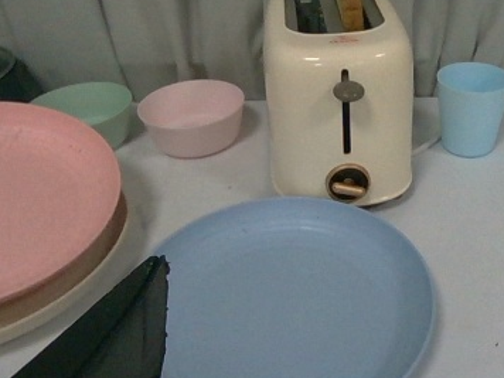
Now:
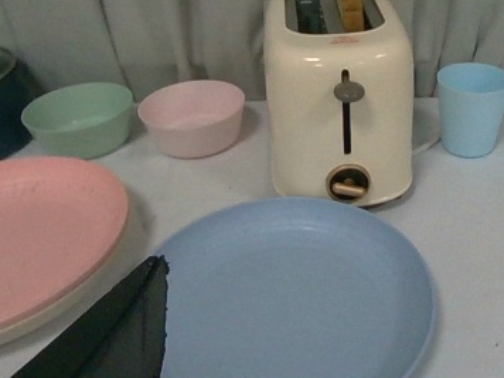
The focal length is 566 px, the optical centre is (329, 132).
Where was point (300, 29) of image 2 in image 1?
[300, 28]
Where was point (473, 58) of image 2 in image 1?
[473, 58]
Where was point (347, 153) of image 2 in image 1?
[347, 153]
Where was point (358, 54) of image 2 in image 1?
[358, 53]
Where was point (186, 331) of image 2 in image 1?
[185, 331]
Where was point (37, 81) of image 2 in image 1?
[36, 80]
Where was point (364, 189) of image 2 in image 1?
[364, 188]
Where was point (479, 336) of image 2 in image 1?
[479, 336]
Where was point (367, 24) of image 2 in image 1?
[366, 24]
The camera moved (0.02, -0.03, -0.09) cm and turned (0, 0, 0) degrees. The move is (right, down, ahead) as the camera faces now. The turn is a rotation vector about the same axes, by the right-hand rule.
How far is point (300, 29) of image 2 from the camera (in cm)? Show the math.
Match in image 1: (300, 28)
Lens distortion: small
With the camera's turn undone = (300, 28) rotated by (0, 0, 0) degrees = (300, 28)
Shift in y = 28 - 29 = -1 px, too small to triangulate
Depth ~ 51.0 cm
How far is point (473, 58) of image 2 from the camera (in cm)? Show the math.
Match in image 1: (473, 58)
Lens distortion: small
With the camera's turn undone = (473, 58) rotated by (0, 0, 0) degrees = (473, 58)
Shift in x = 473 - 473 = 0 px, too small to triangulate
Depth ~ 68.4 cm
